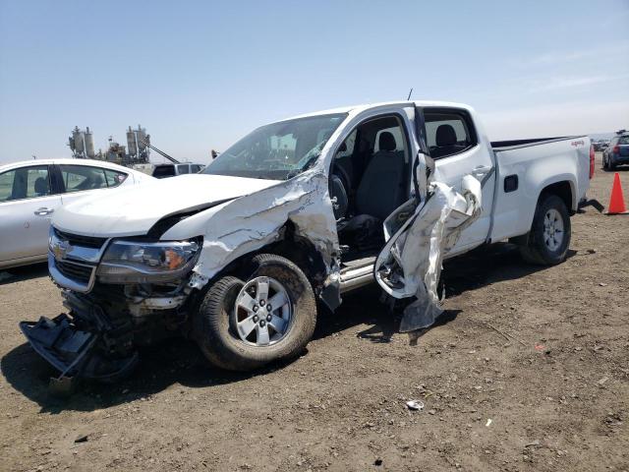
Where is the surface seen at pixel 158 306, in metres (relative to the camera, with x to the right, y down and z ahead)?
(-1.03, 0.47, 3.33)

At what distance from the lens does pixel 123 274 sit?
10.8ft

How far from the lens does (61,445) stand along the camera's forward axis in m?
2.92

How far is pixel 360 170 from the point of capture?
5.52 m

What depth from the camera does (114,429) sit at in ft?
10.0

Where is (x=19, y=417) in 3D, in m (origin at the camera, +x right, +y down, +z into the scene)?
(-1.93, 1.18, 3.27)

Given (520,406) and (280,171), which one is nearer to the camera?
(520,406)

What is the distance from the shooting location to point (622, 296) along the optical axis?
15.9 feet

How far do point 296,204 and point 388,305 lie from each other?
1671 mm

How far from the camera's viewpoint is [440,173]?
4844 mm

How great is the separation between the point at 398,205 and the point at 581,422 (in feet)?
8.72

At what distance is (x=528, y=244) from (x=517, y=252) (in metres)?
1.00

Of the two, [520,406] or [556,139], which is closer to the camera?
[520,406]

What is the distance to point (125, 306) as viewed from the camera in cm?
349

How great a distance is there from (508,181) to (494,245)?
234 centimetres

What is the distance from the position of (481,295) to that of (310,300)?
2.26m

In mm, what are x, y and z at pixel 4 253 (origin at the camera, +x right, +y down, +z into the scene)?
(-4113, 228, 6645)

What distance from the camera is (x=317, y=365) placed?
379 centimetres

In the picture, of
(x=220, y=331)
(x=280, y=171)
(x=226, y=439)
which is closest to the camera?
(x=226, y=439)

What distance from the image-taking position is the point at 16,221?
667 cm

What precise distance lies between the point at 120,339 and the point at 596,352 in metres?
3.45

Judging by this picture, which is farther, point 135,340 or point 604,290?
point 604,290

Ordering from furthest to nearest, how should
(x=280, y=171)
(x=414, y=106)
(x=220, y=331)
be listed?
(x=414, y=106), (x=280, y=171), (x=220, y=331)
